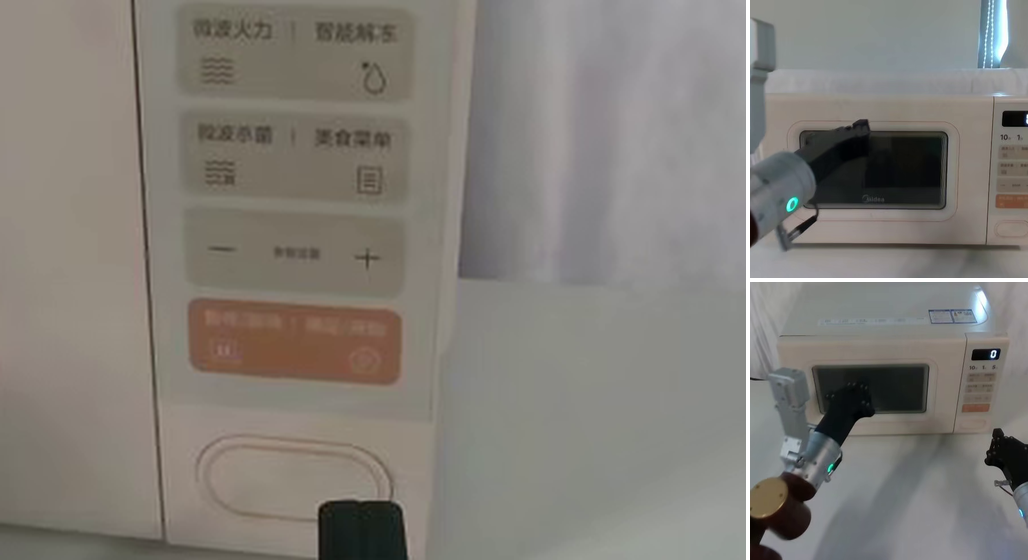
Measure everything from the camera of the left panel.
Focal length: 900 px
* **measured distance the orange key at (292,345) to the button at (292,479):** 4.6 centimeters
